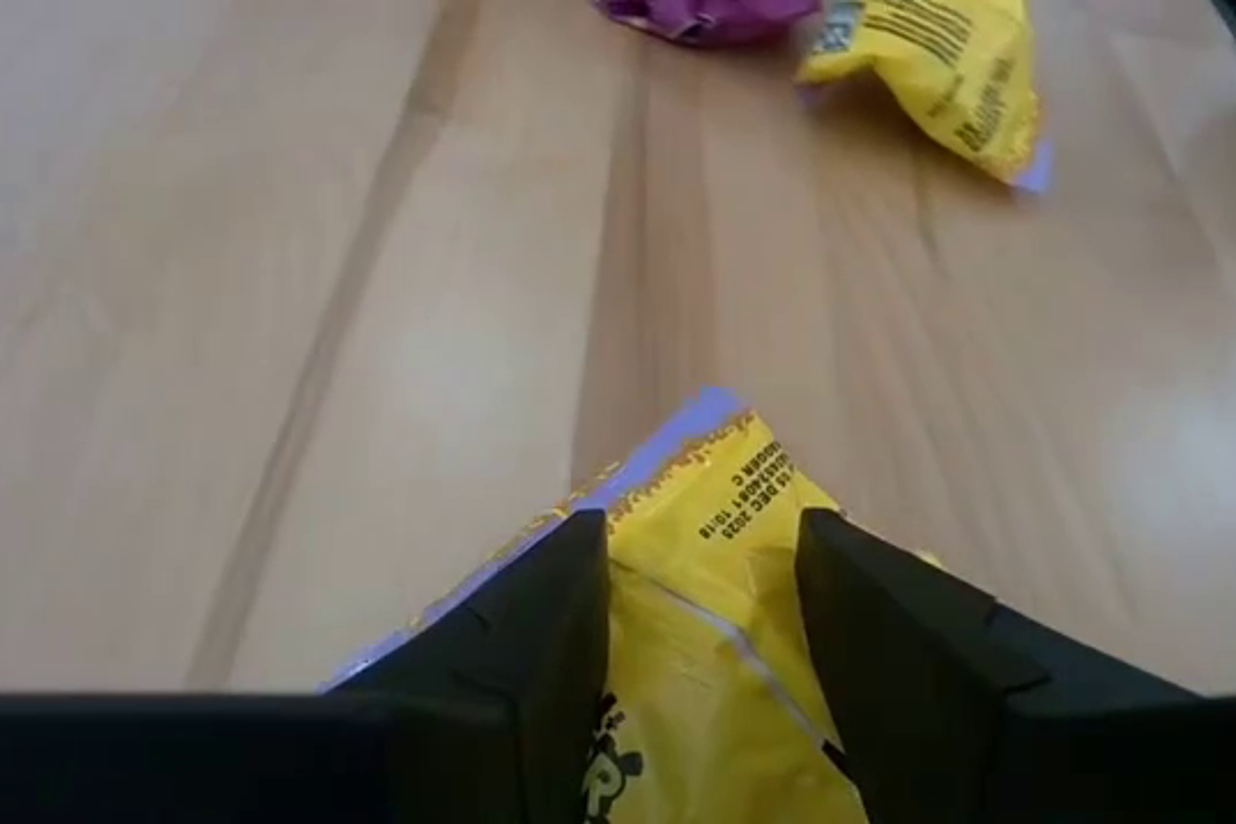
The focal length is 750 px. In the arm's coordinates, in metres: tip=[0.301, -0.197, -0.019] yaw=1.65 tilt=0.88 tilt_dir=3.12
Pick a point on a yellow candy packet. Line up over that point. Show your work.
Yellow candy packet: at (693, 542)
Spot straight below the gripper: (701, 552)
Gap right in the picture ≈ -0.003 m
Gap up in the picture ≈ -0.001 m
Picture right, in the arm's axes = (cos(yaw), sin(yaw)) = (cos(1.65), sin(1.65)) = (-0.079, 0.997)
Picture up, in the arm's axes = (-sin(yaw), cos(yaw)) = (-0.997, -0.079)
Move = gap right · picture right + gap up · picture up = -0.003 · (-0.079, 0.997) + (-0.001) · (-0.997, -0.079) = (0.001, -0.003) m
New position = tip + move = (0.301, -0.197) + (0.001, -0.003) = (0.302, -0.200) m
Distance to move = √(0.001² + (-0.003)²) = 0.003 m
Lined up before moving (within 0.02 m)? 0.003 < 0.02, so yes
